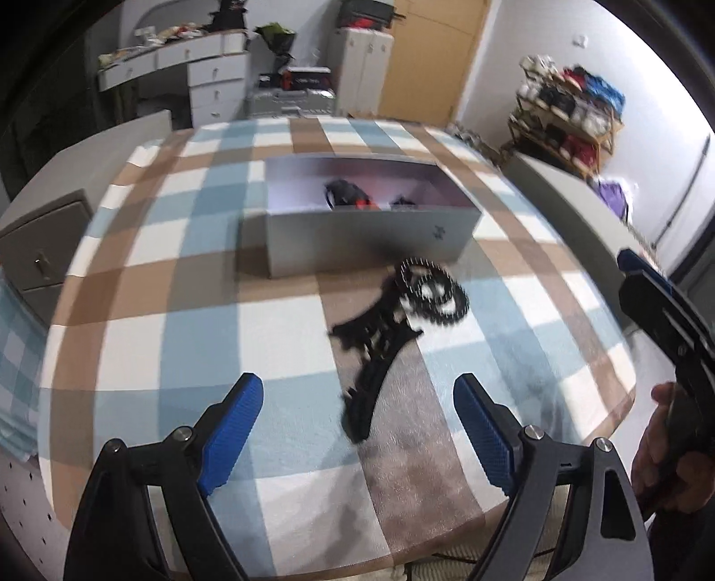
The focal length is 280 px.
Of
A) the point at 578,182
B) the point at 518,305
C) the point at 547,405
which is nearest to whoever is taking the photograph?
the point at 547,405

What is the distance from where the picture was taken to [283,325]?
19.1cm

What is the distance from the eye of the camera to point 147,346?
0.520 ft

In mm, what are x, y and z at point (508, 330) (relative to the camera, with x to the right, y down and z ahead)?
(136, 22, 222)

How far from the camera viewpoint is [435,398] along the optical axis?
0.577 feet

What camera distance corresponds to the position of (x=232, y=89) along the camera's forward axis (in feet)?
3.532

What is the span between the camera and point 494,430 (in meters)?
0.072

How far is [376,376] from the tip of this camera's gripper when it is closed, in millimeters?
41

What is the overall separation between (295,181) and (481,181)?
1.113 ft

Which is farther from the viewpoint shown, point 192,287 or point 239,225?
point 239,225

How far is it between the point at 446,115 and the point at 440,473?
265.7cm

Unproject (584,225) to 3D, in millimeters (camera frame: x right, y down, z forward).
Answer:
(388, -138, 337)

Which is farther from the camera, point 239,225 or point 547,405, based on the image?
point 239,225

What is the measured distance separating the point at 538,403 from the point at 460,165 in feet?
1.399

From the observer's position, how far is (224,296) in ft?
0.643

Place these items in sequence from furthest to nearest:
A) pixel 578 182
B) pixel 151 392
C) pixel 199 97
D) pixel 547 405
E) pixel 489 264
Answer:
1. pixel 199 97
2. pixel 578 182
3. pixel 489 264
4. pixel 547 405
5. pixel 151 392

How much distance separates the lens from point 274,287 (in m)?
0.209

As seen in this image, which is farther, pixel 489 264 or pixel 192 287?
pixel 489 264

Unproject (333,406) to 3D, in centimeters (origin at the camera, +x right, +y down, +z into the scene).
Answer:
(-1.5, 6.3, 16.3)

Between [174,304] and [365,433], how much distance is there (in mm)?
171

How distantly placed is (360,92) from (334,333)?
66.24 inches

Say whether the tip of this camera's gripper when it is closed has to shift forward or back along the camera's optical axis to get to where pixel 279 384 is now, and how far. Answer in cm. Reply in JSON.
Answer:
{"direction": "forward", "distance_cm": 3.5}

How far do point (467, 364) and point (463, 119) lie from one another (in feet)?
8.542

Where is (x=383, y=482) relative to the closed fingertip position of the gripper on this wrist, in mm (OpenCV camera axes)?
(15, 69, 8)

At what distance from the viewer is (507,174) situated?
0.490 meters

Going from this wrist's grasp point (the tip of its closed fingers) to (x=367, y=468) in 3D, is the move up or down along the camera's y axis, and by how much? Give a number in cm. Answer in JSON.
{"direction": "down", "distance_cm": 6.1}

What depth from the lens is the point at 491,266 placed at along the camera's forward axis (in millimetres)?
270
